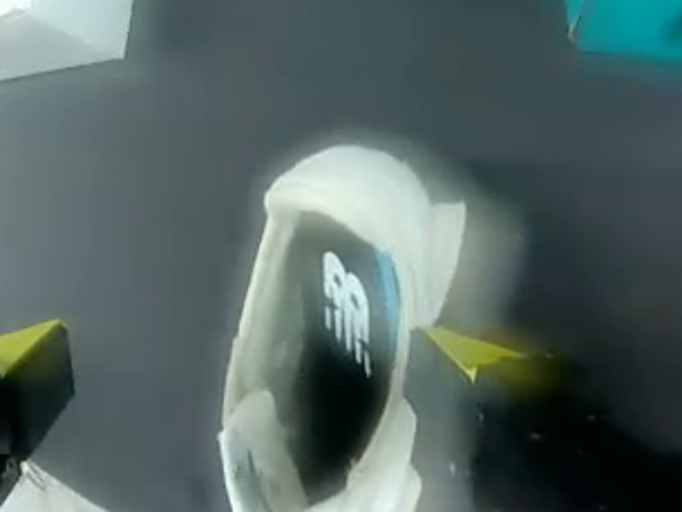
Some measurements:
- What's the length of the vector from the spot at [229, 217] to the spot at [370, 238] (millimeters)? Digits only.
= 147
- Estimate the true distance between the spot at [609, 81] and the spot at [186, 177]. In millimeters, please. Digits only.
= 274
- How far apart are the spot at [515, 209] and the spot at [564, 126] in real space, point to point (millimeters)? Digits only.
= 54
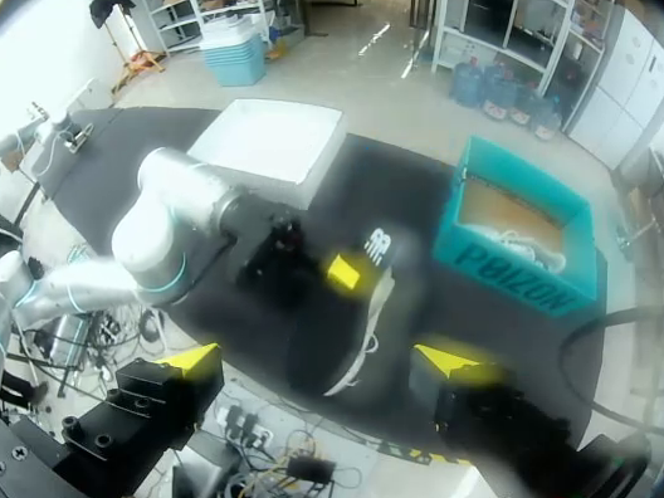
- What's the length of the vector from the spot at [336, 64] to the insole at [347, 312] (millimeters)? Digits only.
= 2899
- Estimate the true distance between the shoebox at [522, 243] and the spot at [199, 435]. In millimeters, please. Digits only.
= 1387
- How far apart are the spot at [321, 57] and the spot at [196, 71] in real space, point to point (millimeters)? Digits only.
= 1721
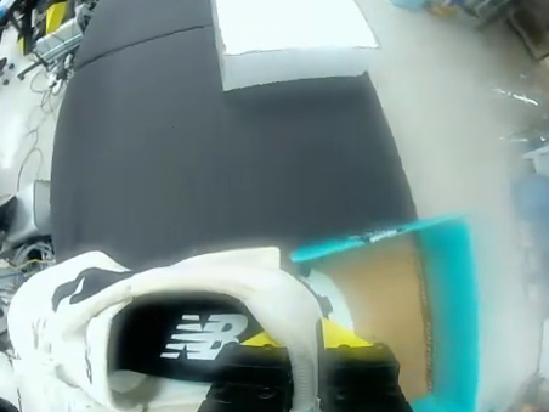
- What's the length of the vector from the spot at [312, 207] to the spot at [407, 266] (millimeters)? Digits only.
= 209
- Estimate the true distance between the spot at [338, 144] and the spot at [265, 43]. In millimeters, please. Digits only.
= 223
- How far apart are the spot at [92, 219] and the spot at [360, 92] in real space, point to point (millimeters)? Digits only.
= 570
